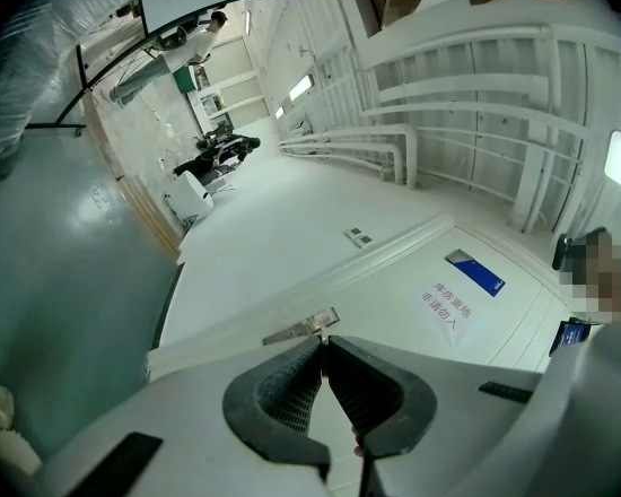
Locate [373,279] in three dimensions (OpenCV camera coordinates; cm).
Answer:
(28.6, 14.2, 74.3)

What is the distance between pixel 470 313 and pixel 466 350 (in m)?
0.151

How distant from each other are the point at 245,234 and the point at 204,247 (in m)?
0.496

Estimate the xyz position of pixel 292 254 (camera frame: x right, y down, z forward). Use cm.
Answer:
(-10.9, 3.8, 106.1)

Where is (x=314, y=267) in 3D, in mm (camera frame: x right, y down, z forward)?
(21, 101, 919)

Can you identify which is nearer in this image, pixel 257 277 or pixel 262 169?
pixel 257 277

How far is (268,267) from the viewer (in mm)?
1038

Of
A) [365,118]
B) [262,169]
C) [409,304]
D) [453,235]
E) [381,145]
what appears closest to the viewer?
[409,304]

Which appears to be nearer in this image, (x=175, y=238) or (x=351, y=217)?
(x=351, y=217)

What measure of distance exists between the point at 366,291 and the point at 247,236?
1136mm

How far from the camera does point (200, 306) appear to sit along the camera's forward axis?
0.939 meters

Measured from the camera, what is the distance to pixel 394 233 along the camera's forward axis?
92.8 cm

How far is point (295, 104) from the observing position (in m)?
3.197

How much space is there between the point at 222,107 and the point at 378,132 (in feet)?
19.601

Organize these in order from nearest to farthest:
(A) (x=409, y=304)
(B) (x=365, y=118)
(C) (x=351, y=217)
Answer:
(A) (x=409, y=304)
(C) (x=351, y=217)
(B) (x=365, y=118)

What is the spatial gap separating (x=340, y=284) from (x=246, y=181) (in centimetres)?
370.8

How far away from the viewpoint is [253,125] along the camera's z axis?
485.7cm

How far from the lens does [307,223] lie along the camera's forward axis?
132.1 cm

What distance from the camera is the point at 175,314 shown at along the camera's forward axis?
3.119ft

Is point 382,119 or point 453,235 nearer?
point 453,235

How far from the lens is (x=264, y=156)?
520.9cm

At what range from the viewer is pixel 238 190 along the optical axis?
10.361ft

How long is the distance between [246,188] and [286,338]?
3087 mm
